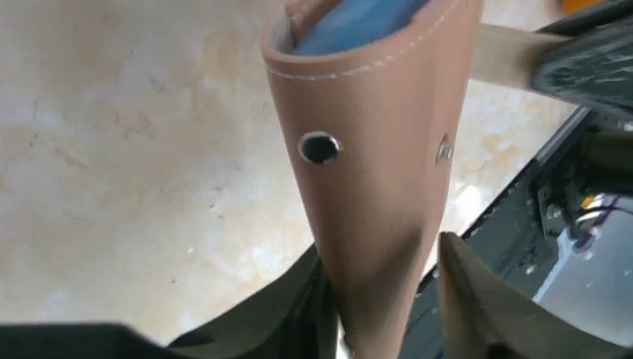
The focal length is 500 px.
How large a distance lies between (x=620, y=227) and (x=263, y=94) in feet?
1.741

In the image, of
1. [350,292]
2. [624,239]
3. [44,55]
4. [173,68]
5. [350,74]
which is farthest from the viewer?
[624,239]

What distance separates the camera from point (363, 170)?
0.078 m

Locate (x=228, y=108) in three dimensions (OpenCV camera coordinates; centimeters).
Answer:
(-3.5, -2.9, 21.2)

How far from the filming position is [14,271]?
173 millimetres

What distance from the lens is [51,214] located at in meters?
0.177

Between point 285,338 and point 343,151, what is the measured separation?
30mm

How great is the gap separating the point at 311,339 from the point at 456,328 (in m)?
0.035

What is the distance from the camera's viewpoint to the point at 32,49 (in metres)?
0.166

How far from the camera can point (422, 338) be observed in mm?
323

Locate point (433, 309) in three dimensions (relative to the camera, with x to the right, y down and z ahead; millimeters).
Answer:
(79, 87, 327)

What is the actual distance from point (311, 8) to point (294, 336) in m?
0.053

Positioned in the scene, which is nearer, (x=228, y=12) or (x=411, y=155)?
(x=411, y=155)

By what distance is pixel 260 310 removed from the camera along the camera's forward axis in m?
0.089

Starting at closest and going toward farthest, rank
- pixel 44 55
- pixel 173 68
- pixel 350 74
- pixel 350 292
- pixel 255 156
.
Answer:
pixel 350 74, pixel 350 292, pixel 44 55, pixel 173 68, pixel 255 156

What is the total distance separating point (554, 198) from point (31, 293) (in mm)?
381

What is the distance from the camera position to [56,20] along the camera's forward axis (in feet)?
0.555

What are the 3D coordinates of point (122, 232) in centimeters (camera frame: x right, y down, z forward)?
(-6.9, 1.9, 19.2)

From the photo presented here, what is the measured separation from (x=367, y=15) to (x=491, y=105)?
285 mm

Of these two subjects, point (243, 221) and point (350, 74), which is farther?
point (243, 221)

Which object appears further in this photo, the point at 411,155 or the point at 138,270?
the point at 138,270

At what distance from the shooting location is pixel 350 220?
3.34 inches

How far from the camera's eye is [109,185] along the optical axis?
0.187 m
